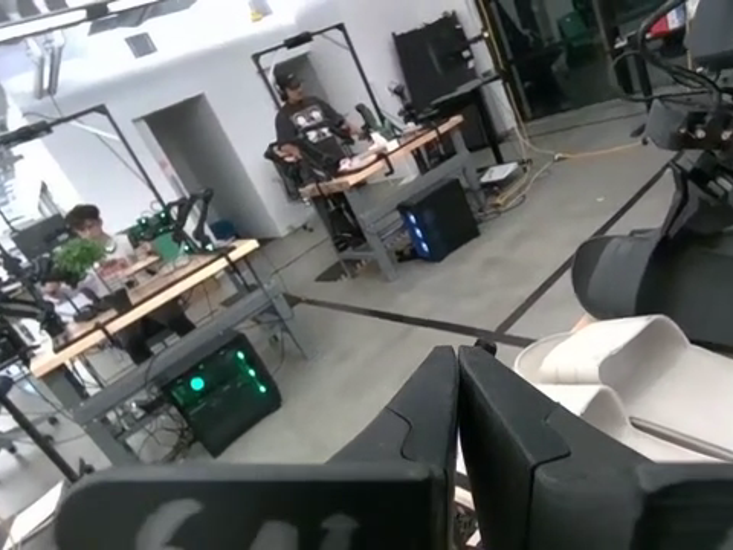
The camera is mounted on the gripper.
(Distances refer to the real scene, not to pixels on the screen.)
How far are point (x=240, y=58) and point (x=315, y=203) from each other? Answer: ~2.18 metres
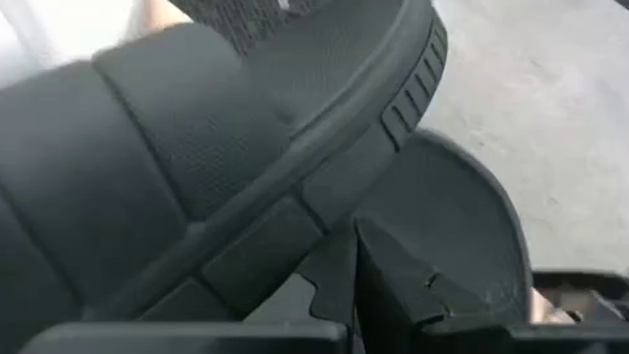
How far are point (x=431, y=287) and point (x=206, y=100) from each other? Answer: ~0.06 metres
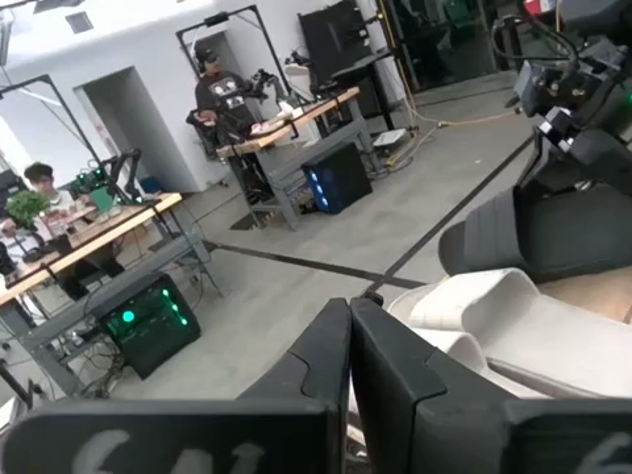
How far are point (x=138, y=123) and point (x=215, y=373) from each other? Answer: ~3.85 metres
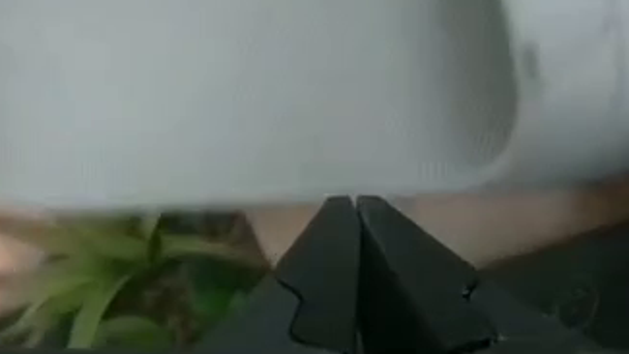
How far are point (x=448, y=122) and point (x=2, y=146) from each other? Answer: ~0.10 metres
